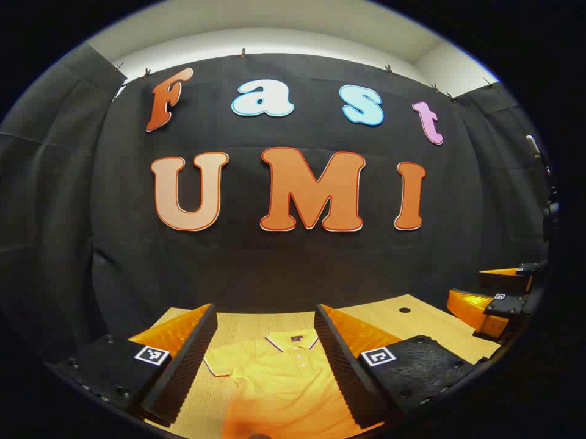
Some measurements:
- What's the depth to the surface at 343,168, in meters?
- About 0.678 m from the camera.
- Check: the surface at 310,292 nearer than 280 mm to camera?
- no
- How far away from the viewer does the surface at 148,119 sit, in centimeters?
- That's 58.5 cm.
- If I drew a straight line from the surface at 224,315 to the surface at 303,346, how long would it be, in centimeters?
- Close to 34.9 cm.
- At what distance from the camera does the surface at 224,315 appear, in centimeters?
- 65.1 cm, roughly.
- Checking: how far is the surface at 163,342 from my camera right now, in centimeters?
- Looks like 7.1 cm.
